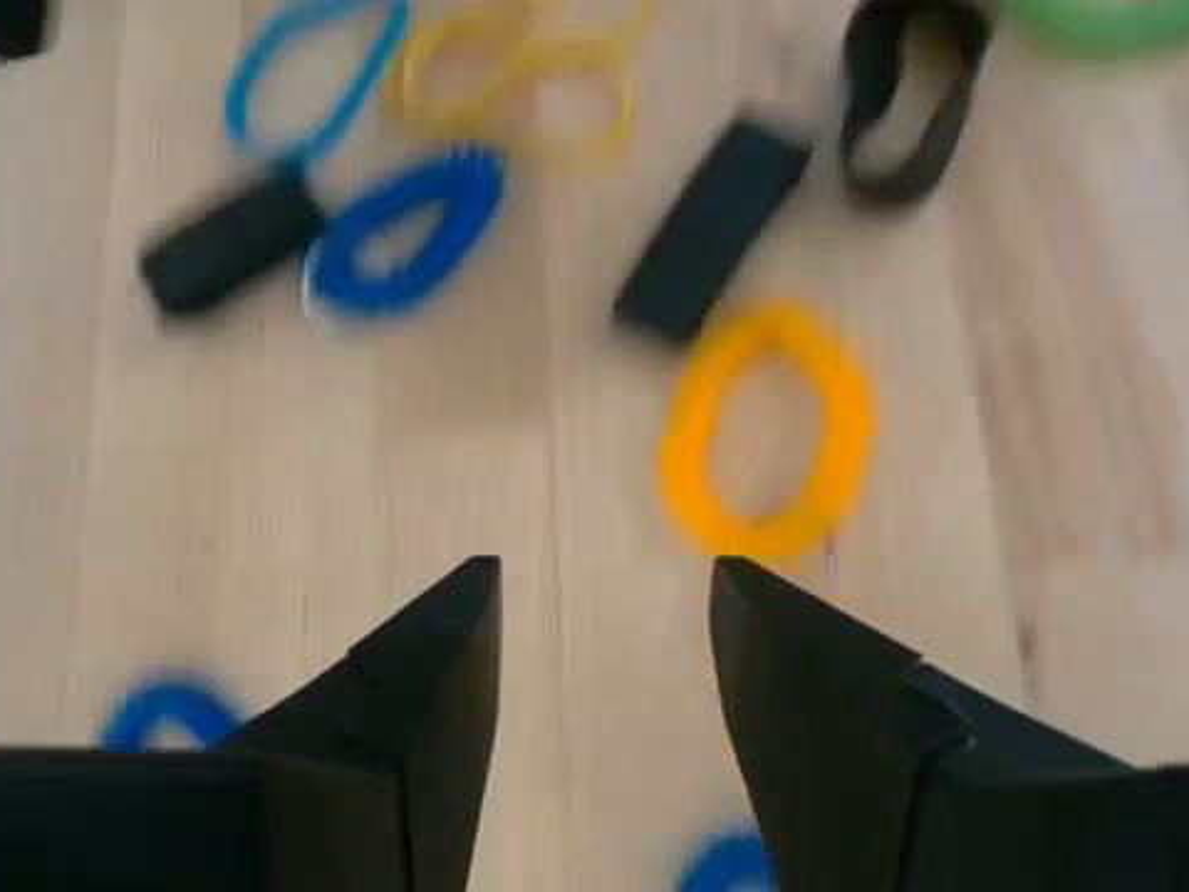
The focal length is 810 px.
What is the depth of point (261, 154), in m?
0.24
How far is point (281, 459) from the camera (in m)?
0.22
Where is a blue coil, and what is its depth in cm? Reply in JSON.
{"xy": [405, 234], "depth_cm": 21.9}
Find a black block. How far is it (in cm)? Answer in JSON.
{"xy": [712, 224], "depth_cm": 18.3}
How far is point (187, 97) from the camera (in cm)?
25.3
